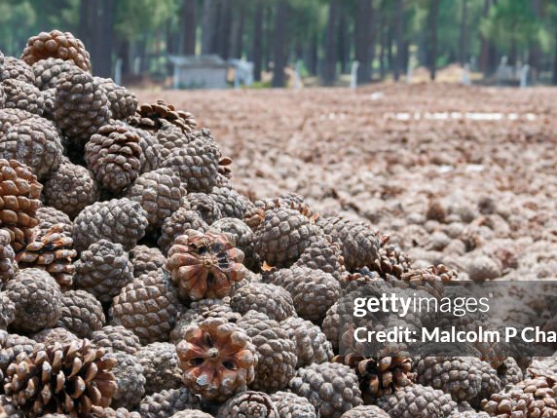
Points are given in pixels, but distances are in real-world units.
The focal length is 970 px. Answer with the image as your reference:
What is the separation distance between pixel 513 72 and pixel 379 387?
44.5 m

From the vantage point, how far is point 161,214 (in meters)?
2.87

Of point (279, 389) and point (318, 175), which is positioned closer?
point (279, 389)

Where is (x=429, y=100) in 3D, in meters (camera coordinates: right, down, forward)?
(3.10, -2.22, 19.96)

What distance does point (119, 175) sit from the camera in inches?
114

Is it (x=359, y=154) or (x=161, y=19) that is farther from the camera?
(x=161, y=19)

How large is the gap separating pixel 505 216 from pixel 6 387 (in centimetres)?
493

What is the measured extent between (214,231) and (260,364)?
542 mm

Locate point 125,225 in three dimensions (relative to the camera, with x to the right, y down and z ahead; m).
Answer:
(-0.44, 0.05, 2.74)

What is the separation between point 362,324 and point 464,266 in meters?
2.55

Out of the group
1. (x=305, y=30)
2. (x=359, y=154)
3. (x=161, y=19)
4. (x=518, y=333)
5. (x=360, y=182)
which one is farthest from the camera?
(x=305, y=30)

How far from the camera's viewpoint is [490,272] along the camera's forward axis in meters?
5.07

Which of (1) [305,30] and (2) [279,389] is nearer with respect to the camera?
(2) [279,389]

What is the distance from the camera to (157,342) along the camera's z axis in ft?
8.28

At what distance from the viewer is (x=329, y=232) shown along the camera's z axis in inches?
126

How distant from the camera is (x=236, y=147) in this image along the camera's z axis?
10.1 meters

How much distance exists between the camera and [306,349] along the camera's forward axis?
2.57 m

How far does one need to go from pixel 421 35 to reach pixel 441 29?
4.81 feet

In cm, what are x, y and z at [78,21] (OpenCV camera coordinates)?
(-821, -767, 3941)

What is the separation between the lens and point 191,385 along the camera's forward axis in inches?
91.0

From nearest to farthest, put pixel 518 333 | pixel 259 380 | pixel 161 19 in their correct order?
pixel 259 380, pixel 518 333, pixel 161 19

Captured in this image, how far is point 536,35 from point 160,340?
4372 centimetres

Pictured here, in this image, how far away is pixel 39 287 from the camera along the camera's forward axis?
7.84 ft
